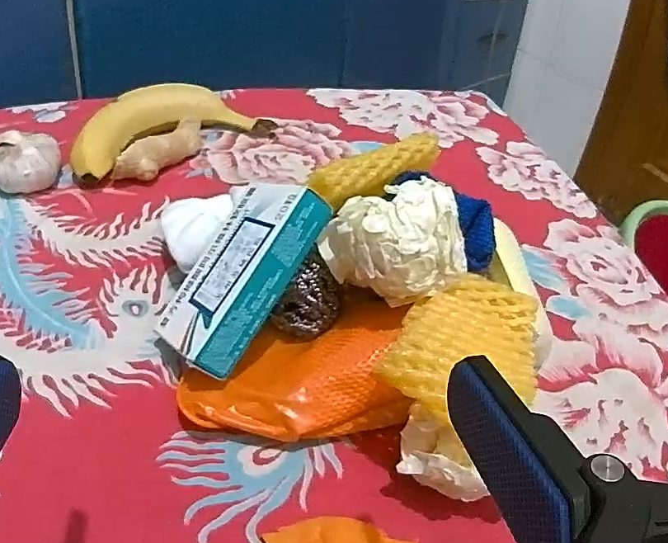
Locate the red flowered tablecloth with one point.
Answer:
(50, 488)

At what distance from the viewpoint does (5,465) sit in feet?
0.58

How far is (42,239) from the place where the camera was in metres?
0.28

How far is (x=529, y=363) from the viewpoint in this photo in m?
0.20

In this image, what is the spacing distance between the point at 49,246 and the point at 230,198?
0.12 m

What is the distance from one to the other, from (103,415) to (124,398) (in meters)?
0.01

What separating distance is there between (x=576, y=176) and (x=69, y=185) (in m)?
1.43

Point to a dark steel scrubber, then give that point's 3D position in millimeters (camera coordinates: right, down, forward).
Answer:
[307, 301], at (-12, 14, 233)

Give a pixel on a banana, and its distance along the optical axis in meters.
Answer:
[150, 121], 0.362 meters

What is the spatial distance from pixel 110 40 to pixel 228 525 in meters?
0.55

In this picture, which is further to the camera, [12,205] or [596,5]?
[596,5]

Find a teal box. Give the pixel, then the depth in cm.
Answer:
(250,278), 20.6 cm

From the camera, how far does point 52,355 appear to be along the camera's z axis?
0.22 meters

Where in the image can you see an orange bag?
(299,397)

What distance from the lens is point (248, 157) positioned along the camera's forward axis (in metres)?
0.37

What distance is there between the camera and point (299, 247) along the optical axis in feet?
0.72

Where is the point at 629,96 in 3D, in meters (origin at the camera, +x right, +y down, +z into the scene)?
(0.825, -0.431, 1.156)

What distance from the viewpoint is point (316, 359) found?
0.719 ft

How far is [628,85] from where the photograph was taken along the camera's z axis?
114.3 cm

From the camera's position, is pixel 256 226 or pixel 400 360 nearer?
pixel 400 360

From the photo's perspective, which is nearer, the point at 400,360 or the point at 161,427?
the point at 400,360

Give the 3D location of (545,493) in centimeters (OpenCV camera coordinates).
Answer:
(3.8, 3.8, 7.7)
